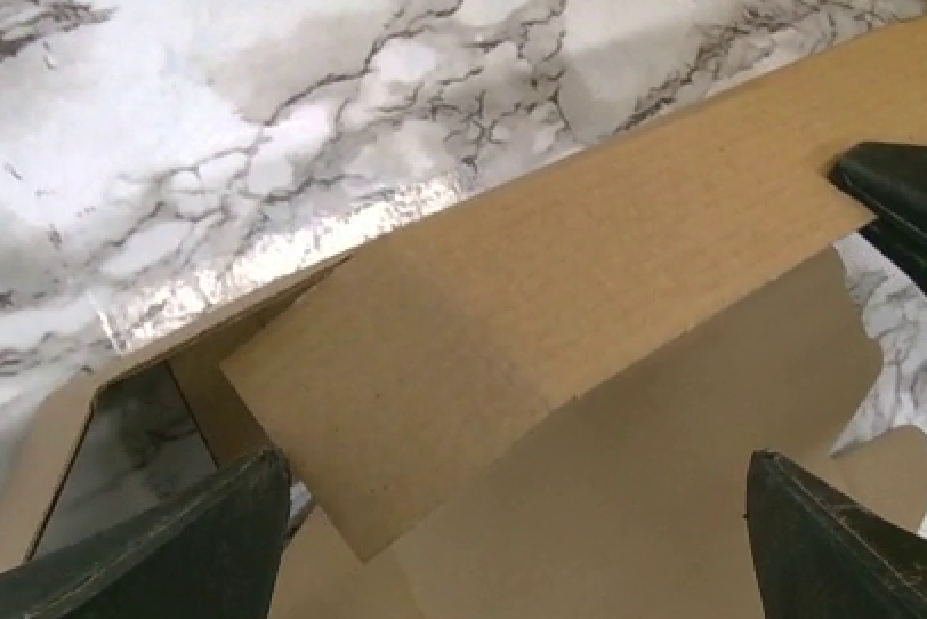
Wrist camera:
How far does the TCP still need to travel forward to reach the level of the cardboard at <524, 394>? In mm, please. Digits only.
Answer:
6
